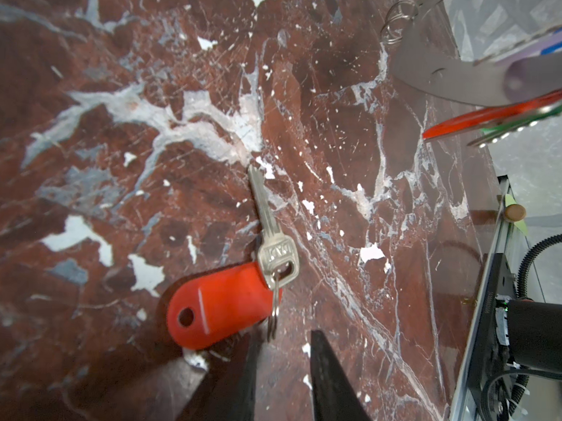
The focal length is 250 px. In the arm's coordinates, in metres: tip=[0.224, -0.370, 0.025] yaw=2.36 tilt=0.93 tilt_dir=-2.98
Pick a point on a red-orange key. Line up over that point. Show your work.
Red-orange key: pixel (220, 302)
Going straight down, the gripper lands at: (260, 340)
Gap right in the picture ≈ -0.023 m
Gap up in the picture ≈ 0.016 m
Picture right, in the arm's axes = (cos(yaw), sin(yaw)) = (cos(2.36), sin(2.36)) = (-0.710, 0.704)
Picture up, in the arm's axes = (-sin(yaw), cos(yaw)) = (-0.704, -0.710)
Move = gap right × picture right + gap up × picture up = -0.023 × (-0.710, 0.704) + 0.016 × (-0.704, -0.710) = (0.005, -0.028) m
Goal = tip + move = (0.224, -0.370) + (0.005, -0.028) = (0.229, -0.398) m
Distance to move = √(0.005² + (-0.028)²) = 0.028 m
Lined up before the move (within 0.02 m)? 0.028 ≥ 0.02, so no
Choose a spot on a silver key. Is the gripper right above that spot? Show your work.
Silver key: pixel (276, 255)
Going straight down, the gripper lands at: (260, 340)
Gap right in the picture ≈ 0.003 m
Gap up in the picture ≈ 0.033 m
Picture right, in the arm's axes = (cos(yaw), sin(yaw)) = (cos(2.36), sin(2.36)) = (-0.710, 0.704)
Picture up, in the arm's axes = (-sin(yaw), cos(yaw)) = (-0.704, -0.710)
Move = gap right × picture right + gap up × picture up = 0.003 × (-0.710, 0.704) + 0.033 × (-0.704, -0.710) = (-0.025, -0.021) m
Goal = tip + move = (0.224, -0.370) + (-0.025, -0.021) = (0.199, -0.391) m
Distance to move = √((-0.025)² + (-0.021)²) = 0.033 m
Lined up (within 0.02 m)? 0.033 ≥ 0.02, so no
